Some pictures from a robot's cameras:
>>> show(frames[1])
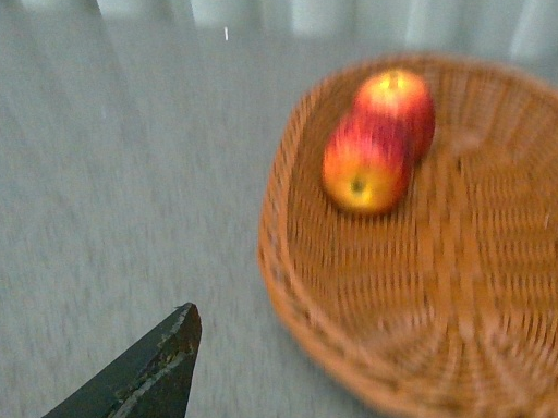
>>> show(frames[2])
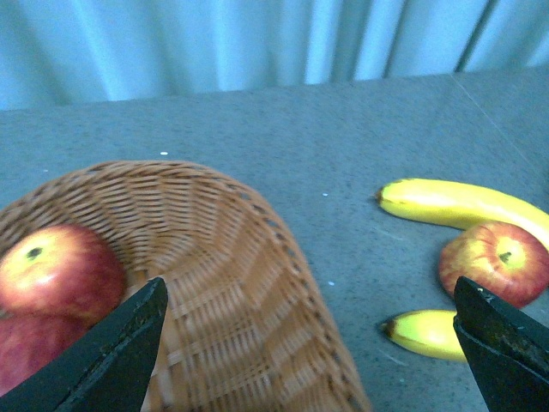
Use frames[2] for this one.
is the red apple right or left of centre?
left
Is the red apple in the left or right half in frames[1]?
right
